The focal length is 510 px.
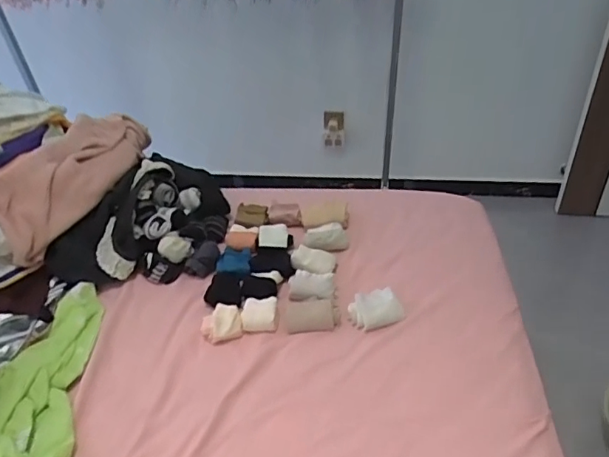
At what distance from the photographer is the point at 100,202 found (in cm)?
117.3

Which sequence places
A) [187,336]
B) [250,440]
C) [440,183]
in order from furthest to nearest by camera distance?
[440,183]
[187,336]
[250,440]

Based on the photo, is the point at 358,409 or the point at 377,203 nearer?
the point at 358,409

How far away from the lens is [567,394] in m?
2.032

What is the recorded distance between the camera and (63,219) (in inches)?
44.13

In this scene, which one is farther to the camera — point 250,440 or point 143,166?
point 143,166

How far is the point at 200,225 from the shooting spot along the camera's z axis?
123.2 cm

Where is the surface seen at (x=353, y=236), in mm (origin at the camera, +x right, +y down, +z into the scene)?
(116, 18, 1194)

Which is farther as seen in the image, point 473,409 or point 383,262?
point 383,262

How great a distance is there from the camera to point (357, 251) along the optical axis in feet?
3.818

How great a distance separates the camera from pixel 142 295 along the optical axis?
1117mm

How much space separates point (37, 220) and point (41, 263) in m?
0.090

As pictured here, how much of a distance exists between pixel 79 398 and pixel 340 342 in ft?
1.525

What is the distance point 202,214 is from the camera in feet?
4.155

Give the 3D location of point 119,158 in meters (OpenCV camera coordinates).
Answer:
(-0.438, -0.166, 1.252)

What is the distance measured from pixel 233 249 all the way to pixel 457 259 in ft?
1.680

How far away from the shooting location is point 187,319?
1.064 meters

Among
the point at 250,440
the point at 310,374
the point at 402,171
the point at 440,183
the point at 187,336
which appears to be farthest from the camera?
the point at 402,171

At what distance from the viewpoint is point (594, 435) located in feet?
5.115

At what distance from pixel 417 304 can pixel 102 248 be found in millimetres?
694

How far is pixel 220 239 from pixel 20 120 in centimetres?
51.1

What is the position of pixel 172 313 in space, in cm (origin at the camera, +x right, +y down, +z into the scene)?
(-26.9, 17.6, 107.2)

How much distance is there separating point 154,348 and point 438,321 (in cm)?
56.0
